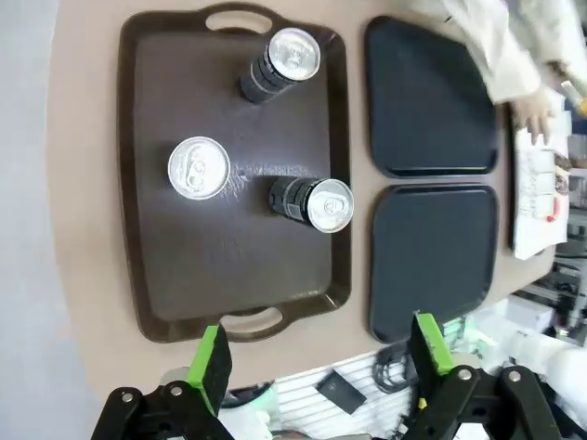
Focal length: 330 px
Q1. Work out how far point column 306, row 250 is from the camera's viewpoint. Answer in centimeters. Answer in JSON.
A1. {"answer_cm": 45.6}

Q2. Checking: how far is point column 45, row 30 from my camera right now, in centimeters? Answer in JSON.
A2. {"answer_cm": 27.0}

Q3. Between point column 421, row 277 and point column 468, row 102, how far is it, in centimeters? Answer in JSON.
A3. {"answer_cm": 34.2}

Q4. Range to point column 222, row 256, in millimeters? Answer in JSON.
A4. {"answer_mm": 409}

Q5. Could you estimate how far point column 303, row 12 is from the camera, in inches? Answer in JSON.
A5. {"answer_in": 15.7}

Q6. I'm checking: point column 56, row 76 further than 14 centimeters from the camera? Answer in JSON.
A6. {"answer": true}

